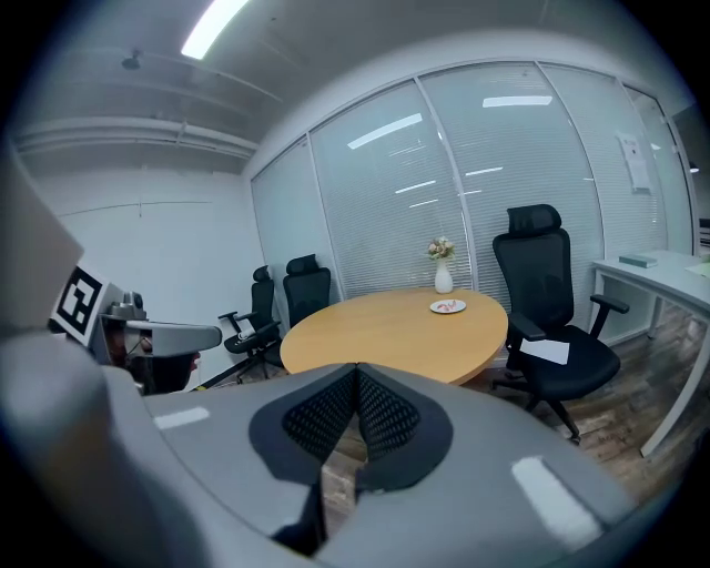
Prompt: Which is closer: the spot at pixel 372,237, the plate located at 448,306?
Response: The plate located at 448,306

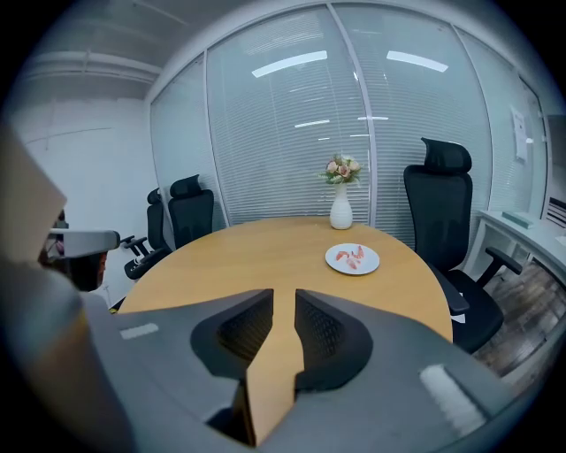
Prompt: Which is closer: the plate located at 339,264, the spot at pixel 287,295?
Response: The spot at pixel 287,295

